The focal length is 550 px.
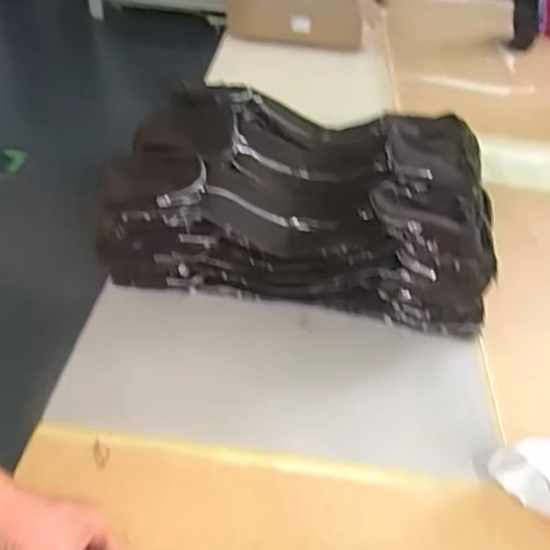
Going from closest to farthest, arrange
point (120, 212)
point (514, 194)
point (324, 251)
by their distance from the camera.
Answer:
point (120, 212), point (324, 251), point (514, 194)

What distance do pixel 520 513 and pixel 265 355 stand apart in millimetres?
345

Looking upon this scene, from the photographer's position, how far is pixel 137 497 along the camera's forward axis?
56.7 centimetres

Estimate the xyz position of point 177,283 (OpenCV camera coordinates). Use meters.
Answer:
(-0.136, 0.011, 0.770)

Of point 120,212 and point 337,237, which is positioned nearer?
point 120,212

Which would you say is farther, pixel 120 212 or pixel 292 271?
pixel 292 271

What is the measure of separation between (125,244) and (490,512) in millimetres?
520

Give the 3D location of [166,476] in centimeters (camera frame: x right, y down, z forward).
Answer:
(-11.5, 21.4, 58.4)

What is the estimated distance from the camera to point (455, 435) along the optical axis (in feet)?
2.221

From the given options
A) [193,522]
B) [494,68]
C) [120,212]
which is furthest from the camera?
[494,68]

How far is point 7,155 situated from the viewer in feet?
7.159

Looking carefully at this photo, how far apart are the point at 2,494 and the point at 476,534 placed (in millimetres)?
447

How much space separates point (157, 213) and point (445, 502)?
0.460 meters

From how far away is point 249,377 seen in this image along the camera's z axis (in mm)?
717

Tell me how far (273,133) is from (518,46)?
95.6 centimetres

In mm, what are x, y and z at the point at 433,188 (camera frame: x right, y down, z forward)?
(223, -122, 774)

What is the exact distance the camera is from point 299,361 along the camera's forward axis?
0.737 metres

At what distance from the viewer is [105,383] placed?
0.663m

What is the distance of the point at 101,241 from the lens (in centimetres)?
68.9

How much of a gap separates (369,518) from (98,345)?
0.374m

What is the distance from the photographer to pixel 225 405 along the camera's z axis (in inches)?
27.19

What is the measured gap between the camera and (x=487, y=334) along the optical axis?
0.771 metres

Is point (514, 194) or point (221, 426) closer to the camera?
point (221, 426)
